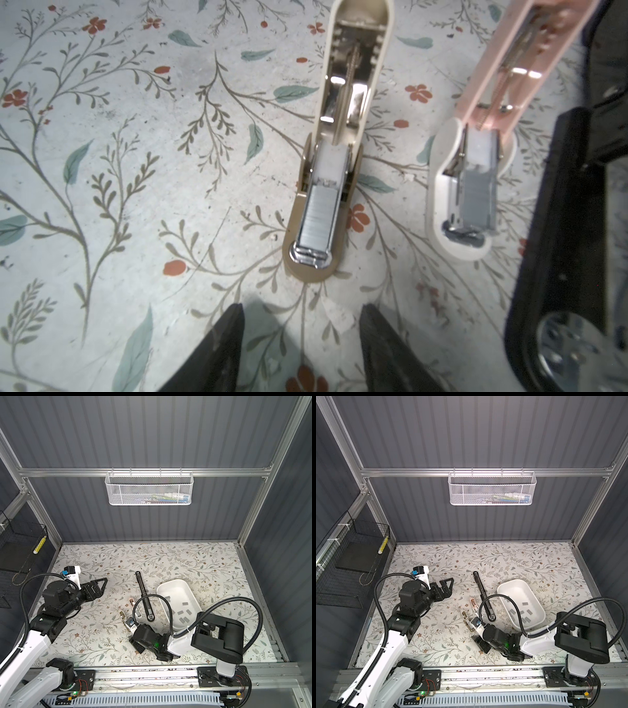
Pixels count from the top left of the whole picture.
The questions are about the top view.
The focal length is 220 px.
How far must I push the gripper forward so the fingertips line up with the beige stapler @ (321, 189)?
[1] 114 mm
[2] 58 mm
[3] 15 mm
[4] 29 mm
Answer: [4] 29 mm
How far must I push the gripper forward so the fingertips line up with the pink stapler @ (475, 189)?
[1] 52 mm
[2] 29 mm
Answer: [2] 29 mm
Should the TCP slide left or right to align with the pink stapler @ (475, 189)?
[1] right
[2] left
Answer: [1] right
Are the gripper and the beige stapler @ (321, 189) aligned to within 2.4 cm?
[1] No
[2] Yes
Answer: [1] No
